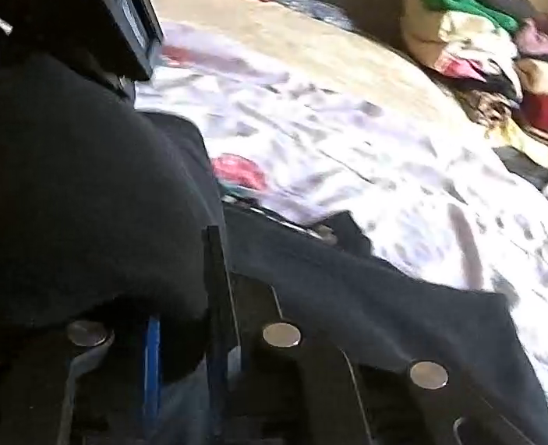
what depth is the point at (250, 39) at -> approximately 96.0 cm
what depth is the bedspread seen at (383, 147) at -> approximately 62.4 cm
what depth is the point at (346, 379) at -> approximately 7.4 cm
